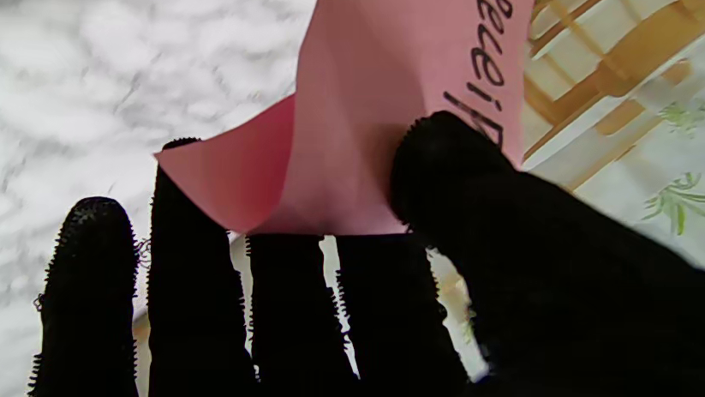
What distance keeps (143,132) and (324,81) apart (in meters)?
0.198

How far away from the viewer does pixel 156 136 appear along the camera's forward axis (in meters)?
0.265

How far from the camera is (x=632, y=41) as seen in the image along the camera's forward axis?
1.968 ft

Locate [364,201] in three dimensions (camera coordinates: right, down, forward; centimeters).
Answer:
(0.2, 0.1, 9.7)

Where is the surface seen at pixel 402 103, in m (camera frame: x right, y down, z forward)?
(0.010, -0.021, 0.100)

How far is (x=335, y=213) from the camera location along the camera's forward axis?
9.5 centimetres

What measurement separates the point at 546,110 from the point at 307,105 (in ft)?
1.902

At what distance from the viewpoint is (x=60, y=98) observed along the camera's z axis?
195mm

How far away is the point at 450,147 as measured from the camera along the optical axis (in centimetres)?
8.5

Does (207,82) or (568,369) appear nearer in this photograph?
(568,369)

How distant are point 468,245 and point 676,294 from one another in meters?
0.025

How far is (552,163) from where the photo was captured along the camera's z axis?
587mm

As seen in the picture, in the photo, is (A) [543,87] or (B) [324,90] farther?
(A) [543,87]

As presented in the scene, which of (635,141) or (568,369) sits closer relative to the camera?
(568,369)

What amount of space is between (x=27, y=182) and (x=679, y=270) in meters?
0.264

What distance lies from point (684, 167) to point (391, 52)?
0.602 meters

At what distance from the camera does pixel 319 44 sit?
0.090 m

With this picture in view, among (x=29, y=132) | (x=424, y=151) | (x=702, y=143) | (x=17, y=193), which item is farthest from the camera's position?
(x=702, y=143)

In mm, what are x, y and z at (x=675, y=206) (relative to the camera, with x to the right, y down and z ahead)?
(364, 7, 561)

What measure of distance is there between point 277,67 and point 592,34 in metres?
0.492

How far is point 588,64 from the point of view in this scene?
1.986 ft

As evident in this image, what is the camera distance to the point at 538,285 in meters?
0.063

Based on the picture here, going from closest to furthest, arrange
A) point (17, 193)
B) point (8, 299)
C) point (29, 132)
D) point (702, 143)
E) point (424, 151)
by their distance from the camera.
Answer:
point (424, 151), point (29, 132), point (17, 193), point (8, 299), point (702, 143)
